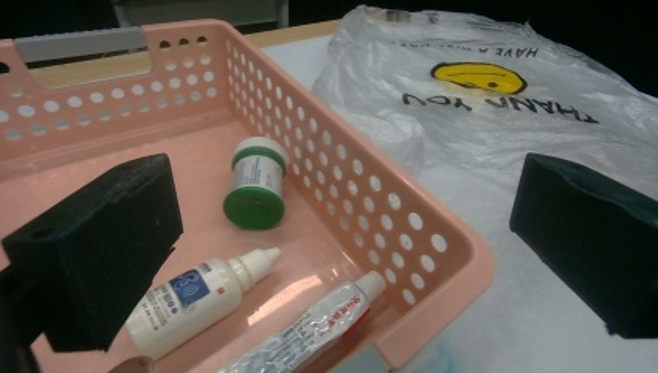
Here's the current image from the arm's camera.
Query: Guess how far the silvery tube near 311,327 is from the lens. Use a full sentence.
Result: The estimated depth of the silvery tube near 311,327 from the camera is 170mm.
Query: What's the physical length of the green-capped jar near 256,185? Use a full sentence.
Result: Based on the photo, the length of the green-capped jar near 256,185 is estimated at 64mm.
Query: Could you tell me the width of the green-capped jar near 256,185? Use a full sentence.
Result: A gripper closing on the green-capped jar near 256,185 needs an opening of about 31mm.
Query: How far away does the white dropper bottle near 193,300 sit from the point where this was shot? Use a full sentence.
Result: The picture puts the white dropper bottle near 193,300 at a depth of 162mm.
Query: How far away from the viewer does the green-capped jar near 256,185 sit? Use a full sentence.
Result: The estimated depth of the green-capped jar near 256,185 from the camera is 211mm.
Query: Please estimate how far the pink perforated basket near 365,187 lies from the white dropper bottle near 193,300. Use a full sentence.
Result: The white dropper bottle near 193,300 lies at a distance from the pink perforated basket near 365,187 of about 105mm.
